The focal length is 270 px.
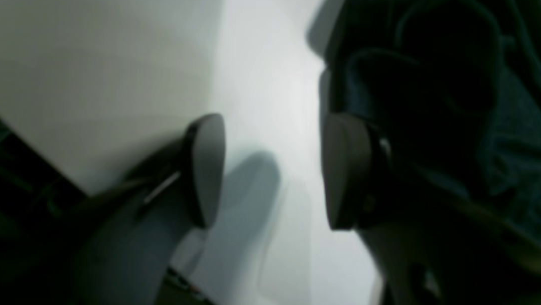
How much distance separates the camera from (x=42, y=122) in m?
0.108

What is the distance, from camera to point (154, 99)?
0.402 ft

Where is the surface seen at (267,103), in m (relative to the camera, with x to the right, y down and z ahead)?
(-0.002, -0.025, 0.138)

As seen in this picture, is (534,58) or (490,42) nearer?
(490,42)

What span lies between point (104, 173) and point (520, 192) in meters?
0.241

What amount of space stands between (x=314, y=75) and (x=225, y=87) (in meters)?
0.050

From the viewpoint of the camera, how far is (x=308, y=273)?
0.136 meters

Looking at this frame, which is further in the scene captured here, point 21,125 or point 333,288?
point 333,288

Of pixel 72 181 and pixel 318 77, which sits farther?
pixel 318 77

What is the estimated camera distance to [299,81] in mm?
145

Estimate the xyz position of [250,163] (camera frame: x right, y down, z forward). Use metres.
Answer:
(-0.010, 0.005, 0.133)

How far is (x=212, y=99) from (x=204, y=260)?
7.3 cm

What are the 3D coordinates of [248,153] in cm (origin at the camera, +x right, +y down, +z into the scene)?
(-1.1, 0.0, 13.4)

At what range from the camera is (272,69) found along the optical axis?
5.54 inches

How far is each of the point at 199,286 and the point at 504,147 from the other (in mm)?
210

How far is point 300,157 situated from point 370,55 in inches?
2.69

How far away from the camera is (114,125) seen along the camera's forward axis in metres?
0.117

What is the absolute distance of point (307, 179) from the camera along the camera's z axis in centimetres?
14.2

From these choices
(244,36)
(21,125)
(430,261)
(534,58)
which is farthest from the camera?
(534,58)

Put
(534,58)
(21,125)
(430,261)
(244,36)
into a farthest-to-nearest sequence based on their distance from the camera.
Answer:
(534,58) → (244,36) → (21,125) → (430,261)

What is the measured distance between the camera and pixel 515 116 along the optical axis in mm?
195

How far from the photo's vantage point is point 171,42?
12.6 cm

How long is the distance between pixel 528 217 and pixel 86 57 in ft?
0.879
